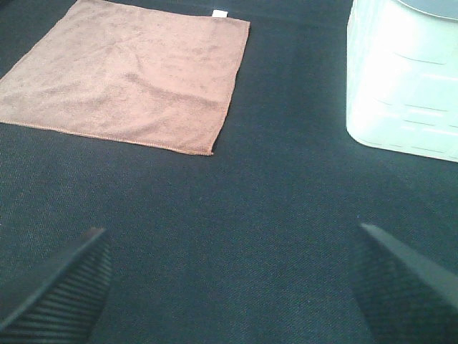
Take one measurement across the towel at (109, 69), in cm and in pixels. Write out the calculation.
Physical size ~ 33.2 cm
Edge pixels: (25, 55), (232, 90)
Size in the image = sqrt((232 - 25)**2 + (90 - 55)**2) = 210 px
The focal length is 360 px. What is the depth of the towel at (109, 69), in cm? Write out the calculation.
Distance = focal length * physical size / size in the image = 360 * 33.2 / 210 = 56.9 cm
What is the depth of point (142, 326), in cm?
33.2
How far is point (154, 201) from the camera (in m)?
0.413
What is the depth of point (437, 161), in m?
0.466
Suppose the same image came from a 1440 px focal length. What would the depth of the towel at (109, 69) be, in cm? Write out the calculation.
Distance = focal length * physical size / size in the image = 1440 * 33.2 / 210 = 227.7 cm
